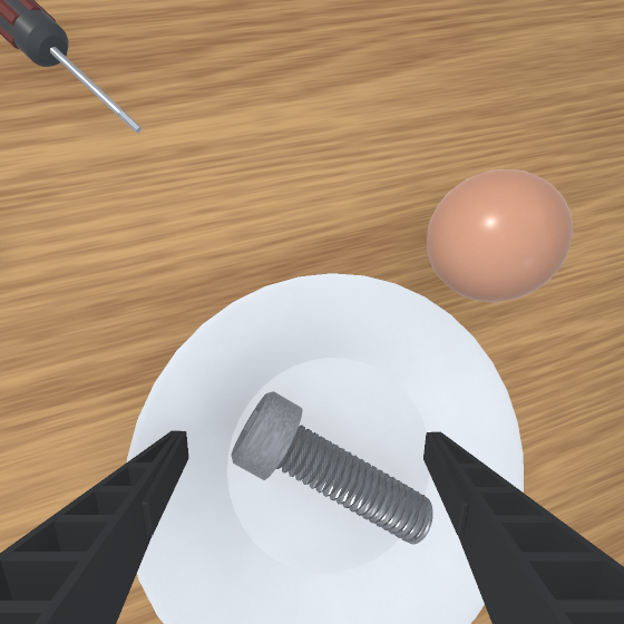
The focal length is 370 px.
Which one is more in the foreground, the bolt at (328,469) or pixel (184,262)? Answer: The bolt at (328,469).
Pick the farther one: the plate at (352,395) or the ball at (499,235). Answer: The plate.
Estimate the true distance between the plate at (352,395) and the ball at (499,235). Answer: Roughly 0.091 m.
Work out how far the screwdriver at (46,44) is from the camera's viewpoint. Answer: Roughly 0.151 m.
